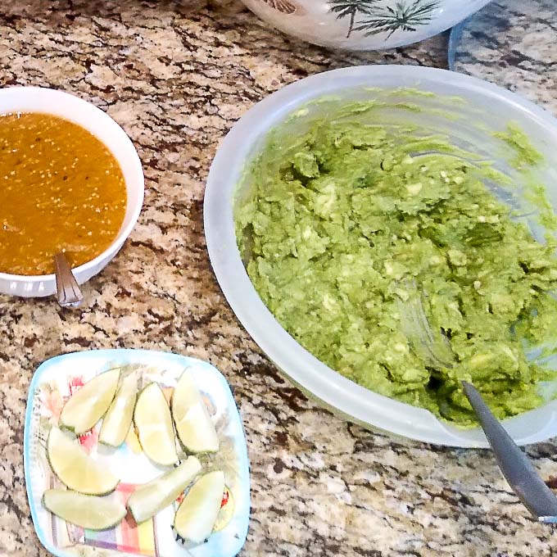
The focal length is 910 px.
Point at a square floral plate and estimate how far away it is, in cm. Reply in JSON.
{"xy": [134, 459], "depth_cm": 64.6}
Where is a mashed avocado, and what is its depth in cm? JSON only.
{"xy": [400, 262], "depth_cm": 76.3}
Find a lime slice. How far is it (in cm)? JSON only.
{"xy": [84, 509], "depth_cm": 62.4}
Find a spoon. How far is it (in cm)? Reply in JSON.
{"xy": [516, 464], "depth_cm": 59.0}
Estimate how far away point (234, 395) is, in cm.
68.5
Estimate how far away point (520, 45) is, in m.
0.866
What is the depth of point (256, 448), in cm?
67.4
